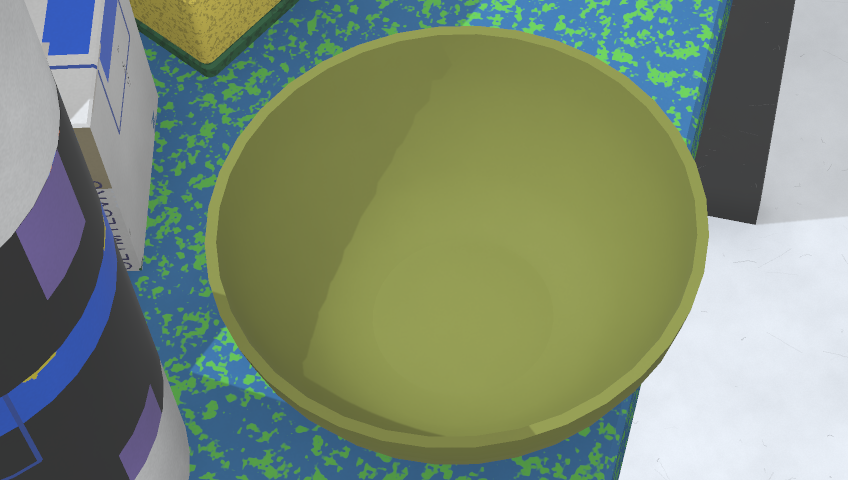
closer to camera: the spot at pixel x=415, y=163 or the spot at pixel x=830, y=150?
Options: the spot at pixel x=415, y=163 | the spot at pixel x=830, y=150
the spot at pixel x=415, y=163
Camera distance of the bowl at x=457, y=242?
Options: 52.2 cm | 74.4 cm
52.2 cm
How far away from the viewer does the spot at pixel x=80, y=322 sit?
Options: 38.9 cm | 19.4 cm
38.9 cm
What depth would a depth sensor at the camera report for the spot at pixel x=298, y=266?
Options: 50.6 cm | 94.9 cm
50.6 cm
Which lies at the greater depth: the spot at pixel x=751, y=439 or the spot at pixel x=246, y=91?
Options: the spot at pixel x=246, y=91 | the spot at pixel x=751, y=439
the spot at pixel x=751, y=439
